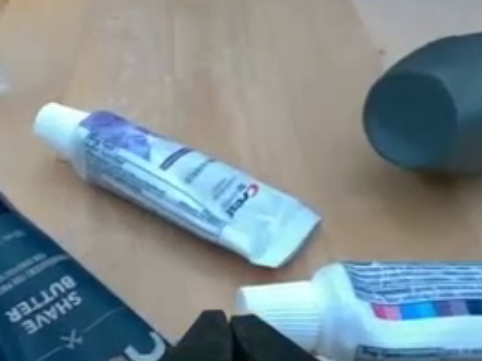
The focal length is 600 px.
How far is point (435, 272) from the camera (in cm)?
15.3
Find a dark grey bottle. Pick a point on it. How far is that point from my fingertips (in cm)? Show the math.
Where the fingertips would meet: pixel (222, 337), depth: about 10.9 cm
Dark grey bottle: pixel (479, 98), depth: about 17.6 cm
Ahead = object depth - fingertip depth = 17.6 - 10.9 = 6.7 cm
Right of the fingertips: about 8.3 cm
Down from the fingertips: about -5.9 cm
Distance = sqrt(ahead^2 + right^2 + down^2) = sqrt(6.7^2 + 8.3^2 + (-5.9)^2) = 12.2 cm
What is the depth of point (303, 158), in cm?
21.9
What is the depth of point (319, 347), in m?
0.146
